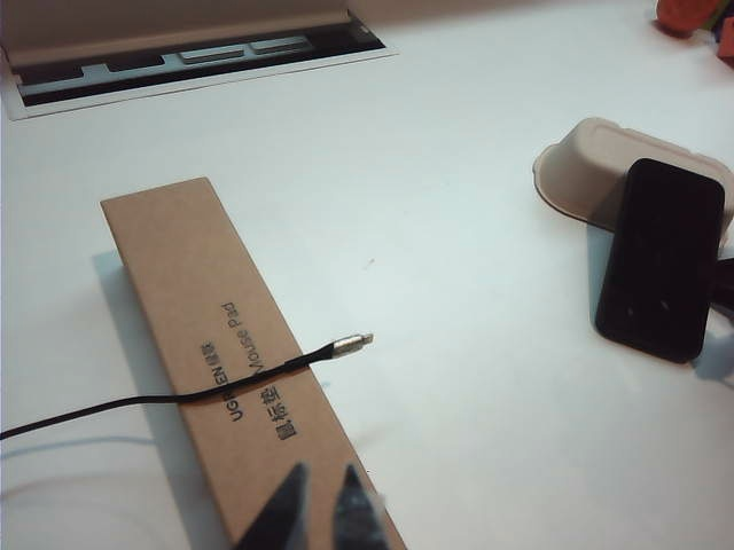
the box @ 235,367 L-R distance from jaws - 6 cm to the left
Euclidean distance to the off-white tray @ 592,166 from fingertips - 44 cm
the box @ 235,367 observed depth - 27 cm
